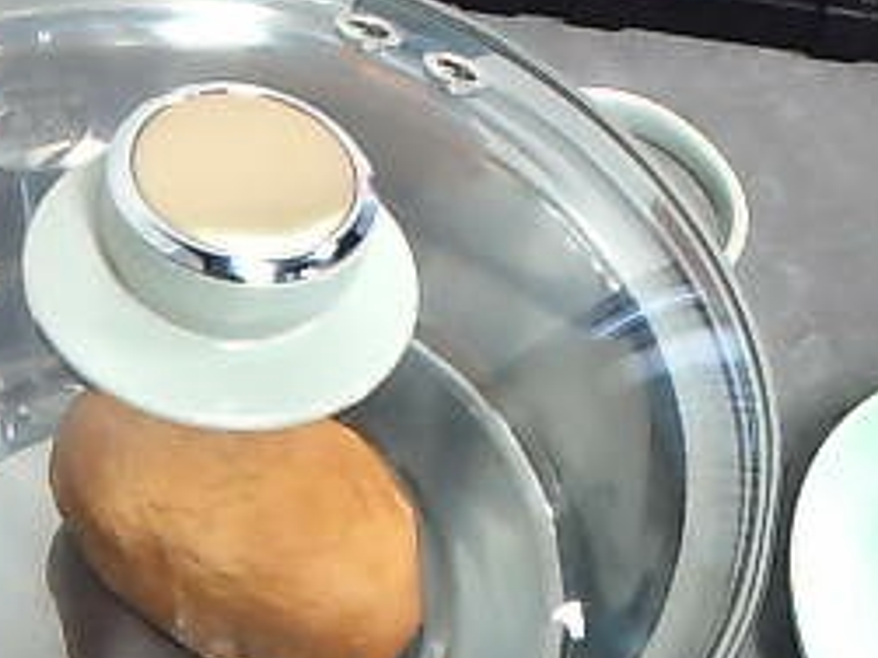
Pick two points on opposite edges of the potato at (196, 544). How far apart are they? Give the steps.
True size ≈ 7.7 cm
Edge pixels: (71, 529), (418, 571)
Size in the image = sqrt((418 - 71)^2 + (571 - 529)^2) = 350 px
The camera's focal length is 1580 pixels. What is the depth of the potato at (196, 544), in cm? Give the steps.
Distance = focal length * true size / size in the image = 1580 * 7.7 / 350 = 34.8 cm
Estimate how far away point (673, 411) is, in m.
0.373
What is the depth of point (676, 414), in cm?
37.1
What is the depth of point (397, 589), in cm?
35.8
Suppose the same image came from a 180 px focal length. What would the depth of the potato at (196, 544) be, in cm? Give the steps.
Distance = focal length * true size / size in the image = 180 * 7.7 / 350 = 4.0 cm
